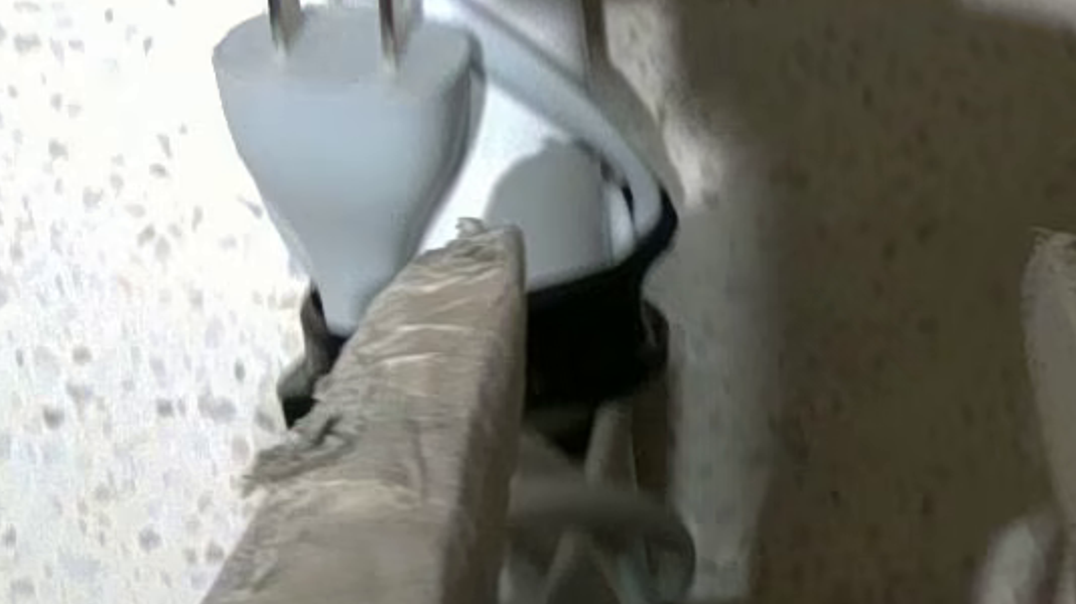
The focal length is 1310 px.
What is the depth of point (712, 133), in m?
0.220
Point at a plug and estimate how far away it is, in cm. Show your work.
Position in the image: (347, 81)
Endpoints: (240, 156), (469, 33)
Size in the image = sqrt((469 - 240)^2 + (156 - 33)^2) = 260 px
Actual size ≈ 3.1 cm
Distance from the camera = focal length * actual size / size in the image = 1310 * 3.1 / 260 = 15.6 cm
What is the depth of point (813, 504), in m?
0.235
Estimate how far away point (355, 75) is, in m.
0.151
